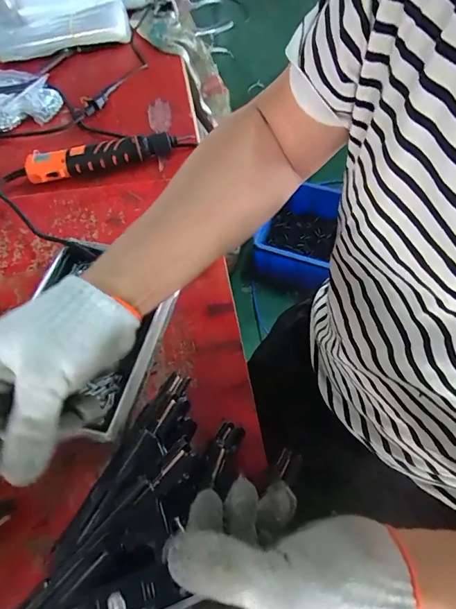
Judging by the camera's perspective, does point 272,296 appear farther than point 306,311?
Yes

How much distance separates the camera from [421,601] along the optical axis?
199mm

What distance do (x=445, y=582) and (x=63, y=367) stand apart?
249 mm

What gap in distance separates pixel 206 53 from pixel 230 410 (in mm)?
803

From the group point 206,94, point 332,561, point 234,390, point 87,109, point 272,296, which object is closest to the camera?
point 332,561

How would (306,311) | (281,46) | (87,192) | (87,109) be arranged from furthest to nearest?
(281,46) → (87,109) → (87,192) → (306,311)

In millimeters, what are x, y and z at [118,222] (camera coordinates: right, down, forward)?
(-161, -121, 576)

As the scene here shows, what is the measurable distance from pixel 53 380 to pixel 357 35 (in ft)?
0.971

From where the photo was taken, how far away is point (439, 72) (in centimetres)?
20.9

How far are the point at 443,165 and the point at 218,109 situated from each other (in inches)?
42.05

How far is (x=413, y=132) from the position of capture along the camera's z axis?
0.231 metres

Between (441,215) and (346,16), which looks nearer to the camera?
(441,215)

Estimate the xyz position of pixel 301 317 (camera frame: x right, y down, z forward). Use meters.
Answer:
(0.102, 0.018, 0.545)

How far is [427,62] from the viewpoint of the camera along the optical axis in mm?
213

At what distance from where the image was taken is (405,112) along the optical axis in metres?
0.234

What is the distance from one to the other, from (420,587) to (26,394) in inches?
9.60

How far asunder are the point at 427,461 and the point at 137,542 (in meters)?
0.244

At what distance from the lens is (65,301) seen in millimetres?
256

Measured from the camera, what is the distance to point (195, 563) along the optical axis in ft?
0.702

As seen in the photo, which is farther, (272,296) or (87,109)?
(272,296)

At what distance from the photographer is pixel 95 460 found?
409mm

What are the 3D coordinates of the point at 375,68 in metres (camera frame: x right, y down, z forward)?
(0.097, -0.156, 0.258)

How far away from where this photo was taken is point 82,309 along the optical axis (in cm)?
25.8
